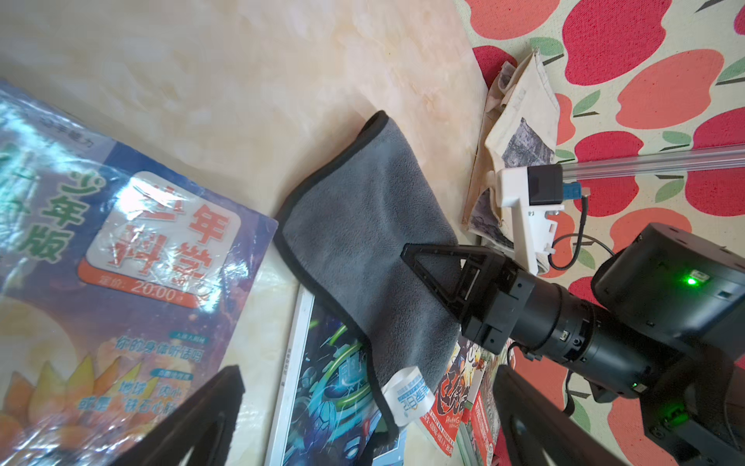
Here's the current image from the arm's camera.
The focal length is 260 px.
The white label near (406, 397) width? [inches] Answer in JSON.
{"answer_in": 1.5}
